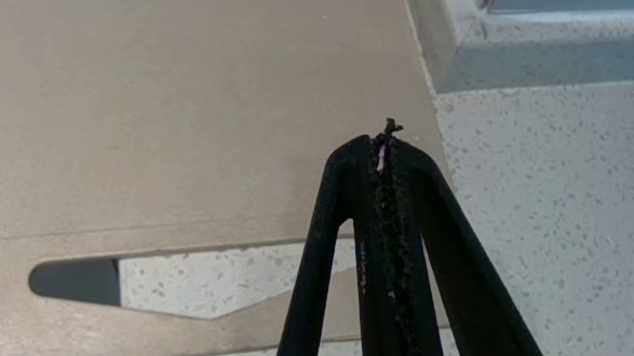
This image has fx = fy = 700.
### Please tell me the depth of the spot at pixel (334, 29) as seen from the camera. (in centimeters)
Roughly 37.9cm.

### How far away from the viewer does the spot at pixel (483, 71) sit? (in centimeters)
Roughly 37.1cm.

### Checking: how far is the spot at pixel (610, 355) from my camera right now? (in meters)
Roughly 0.321m.

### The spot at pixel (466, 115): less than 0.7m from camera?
Yes.

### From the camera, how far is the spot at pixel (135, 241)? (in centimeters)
Roughly 30.5cm.

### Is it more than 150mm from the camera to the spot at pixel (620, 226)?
Yes.

